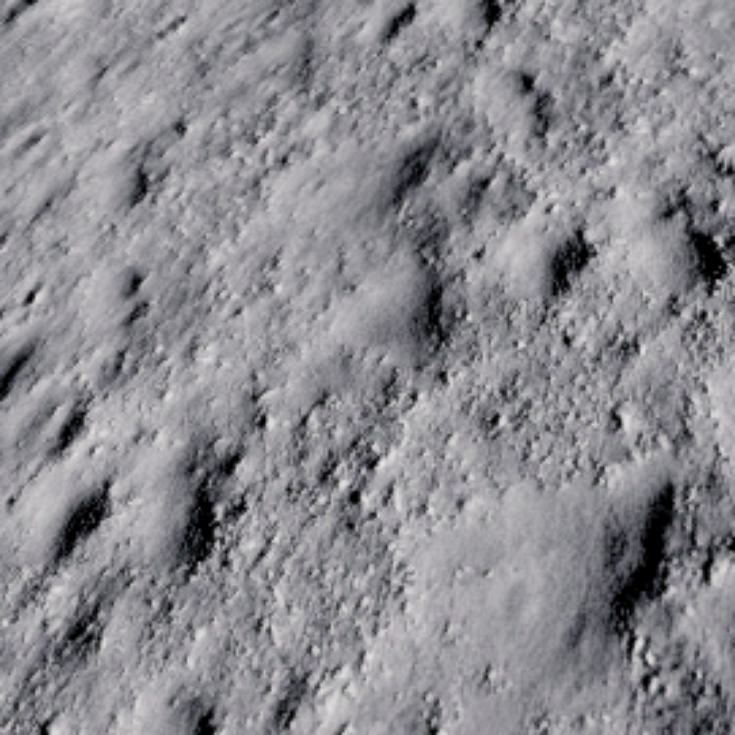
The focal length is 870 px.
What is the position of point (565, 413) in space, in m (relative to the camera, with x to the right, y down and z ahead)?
(1.36, 0.29, 5.87)

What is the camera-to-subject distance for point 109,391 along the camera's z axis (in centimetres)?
769

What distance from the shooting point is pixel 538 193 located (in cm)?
706

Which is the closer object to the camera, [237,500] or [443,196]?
[237,500]

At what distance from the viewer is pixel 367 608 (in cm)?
570

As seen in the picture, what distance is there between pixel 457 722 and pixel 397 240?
3.81 metres

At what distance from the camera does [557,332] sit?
6.26m

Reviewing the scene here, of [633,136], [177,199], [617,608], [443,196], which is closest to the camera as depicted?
[617,608]

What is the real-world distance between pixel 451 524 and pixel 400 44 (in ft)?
18.0

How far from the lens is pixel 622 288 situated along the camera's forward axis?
6.23 metres

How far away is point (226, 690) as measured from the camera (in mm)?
5805

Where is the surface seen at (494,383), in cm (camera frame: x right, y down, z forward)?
(94, 9, 624)

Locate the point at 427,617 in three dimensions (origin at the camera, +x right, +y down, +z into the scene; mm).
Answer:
(397, 1469, 5508)

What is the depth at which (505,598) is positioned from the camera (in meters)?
5.36

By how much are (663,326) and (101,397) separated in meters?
4.63

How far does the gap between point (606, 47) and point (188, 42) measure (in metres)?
5.34

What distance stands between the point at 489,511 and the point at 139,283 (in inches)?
167

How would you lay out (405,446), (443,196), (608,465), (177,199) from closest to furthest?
(608,465), (405,446), (443,196), (177,199)

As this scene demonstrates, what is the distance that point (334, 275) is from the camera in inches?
293

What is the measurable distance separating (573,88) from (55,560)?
5.73m

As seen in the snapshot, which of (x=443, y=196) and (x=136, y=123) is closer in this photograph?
(x=443, y=196)

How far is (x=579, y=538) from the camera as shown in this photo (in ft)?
17.6
